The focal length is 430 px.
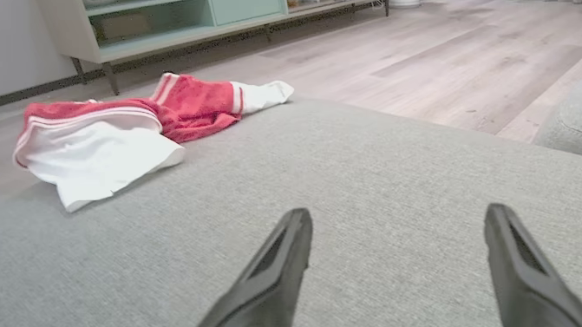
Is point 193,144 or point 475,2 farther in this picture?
point 475,2

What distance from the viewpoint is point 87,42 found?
6.233 feet

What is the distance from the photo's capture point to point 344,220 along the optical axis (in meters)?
0.29

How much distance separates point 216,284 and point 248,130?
0.819 ft

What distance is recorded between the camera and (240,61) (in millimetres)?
2316

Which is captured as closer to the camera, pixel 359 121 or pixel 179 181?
pixel 179 181

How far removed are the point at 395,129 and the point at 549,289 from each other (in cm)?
37.7

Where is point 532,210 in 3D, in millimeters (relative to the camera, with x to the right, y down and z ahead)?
(161, 31, 261)

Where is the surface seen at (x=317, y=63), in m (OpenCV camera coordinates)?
(0.134, -0.481, 2.123)

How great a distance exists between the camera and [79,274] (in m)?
0.31

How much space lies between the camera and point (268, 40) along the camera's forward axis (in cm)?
266.7

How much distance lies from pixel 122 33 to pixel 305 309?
2.25 meters

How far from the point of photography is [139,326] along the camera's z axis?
9.86 inches

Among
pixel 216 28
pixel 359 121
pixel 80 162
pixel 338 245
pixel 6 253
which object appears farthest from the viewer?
pixel 216 28

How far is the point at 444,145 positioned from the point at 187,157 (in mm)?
244

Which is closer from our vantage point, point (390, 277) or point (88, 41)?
point (390, 277)

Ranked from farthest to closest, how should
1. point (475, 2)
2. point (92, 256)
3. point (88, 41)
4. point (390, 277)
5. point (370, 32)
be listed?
point (475, 2) > point (370, 32) > point (88, 41) > point (92, 256) > point (390, 277)

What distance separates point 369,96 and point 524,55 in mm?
873

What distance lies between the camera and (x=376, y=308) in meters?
0.22

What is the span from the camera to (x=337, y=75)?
76.10 inches

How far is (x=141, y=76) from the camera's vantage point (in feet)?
7.33

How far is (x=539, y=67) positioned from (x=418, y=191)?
69.63 inches

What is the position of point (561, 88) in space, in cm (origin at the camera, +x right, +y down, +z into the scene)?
(100.8, -29.0, 145.0)
